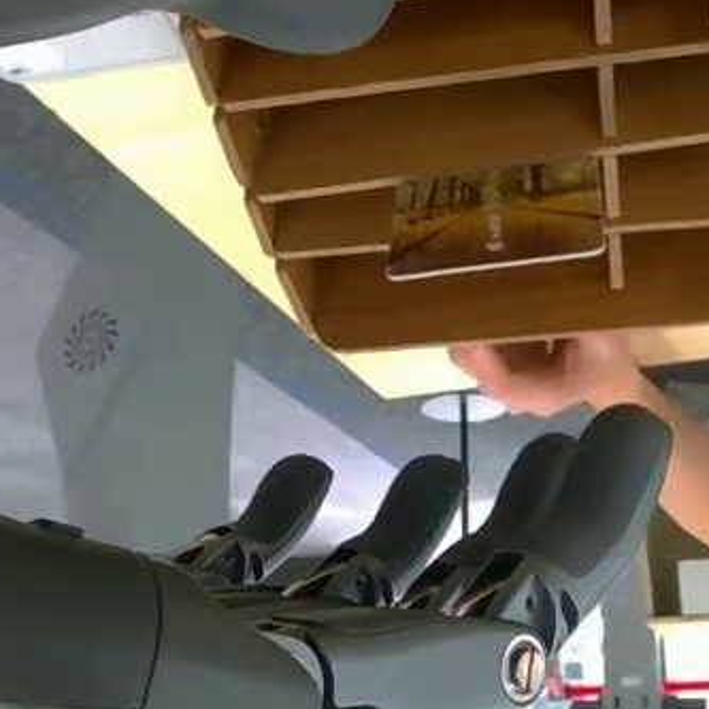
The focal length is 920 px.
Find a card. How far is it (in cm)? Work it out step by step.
Pixel: (497, 218)
Opposite edges: (393, 231), (600, 205)
Size in pixels = sqrt((600 - 393)**2 + (231 - 205)**2) = 209 px
Physical size ~ 5.0 cm
Depth = focal length * physical size / size in pixels = 920 * 5.0 / 209 = 22.0 cm
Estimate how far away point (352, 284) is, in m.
0.275
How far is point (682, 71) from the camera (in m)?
0.226
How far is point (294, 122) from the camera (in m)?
0.244
